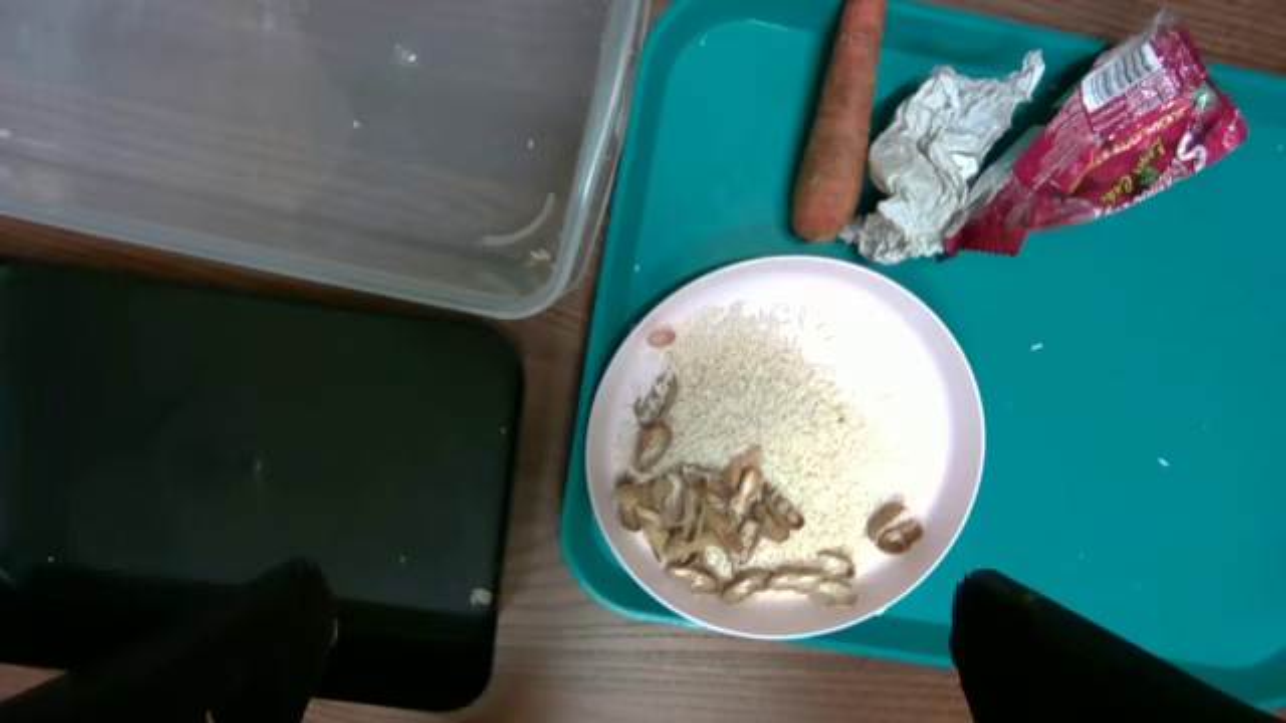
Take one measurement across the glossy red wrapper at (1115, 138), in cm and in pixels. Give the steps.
Physical span ≈ 12.5 cm
Opposite edges: (952, 254), (1209, 73)
Span in the image = √((1209 − 952)² + (254 − 73)²) = 314 px
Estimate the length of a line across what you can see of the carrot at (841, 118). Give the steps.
Physical span ≈ 2.2 cm
Opposite edges: (816, 112), (868, 125)
Span in the image = √((868 − 816)² + (125 − 112)²) = 54 px
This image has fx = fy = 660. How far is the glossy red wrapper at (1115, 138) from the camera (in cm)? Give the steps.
Distance = focal length × physical span / span in the image = 660 × 12.5 / 314 = 26.3 cm
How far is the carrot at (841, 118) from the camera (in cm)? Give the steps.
Distance = focal length × physical span / span in the image = 660 × 2.2 / 54 = 26.9 cm
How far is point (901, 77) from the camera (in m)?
0.294
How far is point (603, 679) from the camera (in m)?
0.348
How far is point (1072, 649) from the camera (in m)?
0.070
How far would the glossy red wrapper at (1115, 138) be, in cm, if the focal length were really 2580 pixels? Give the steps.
Distance = focal length × physical span / span in the image = 2580 × 12.5 / 314 = 102.7 cm
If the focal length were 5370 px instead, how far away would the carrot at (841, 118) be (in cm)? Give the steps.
Distance = focal length × physical span / span in the image = 5370 × 2.2 / 54 = 218.8 cm
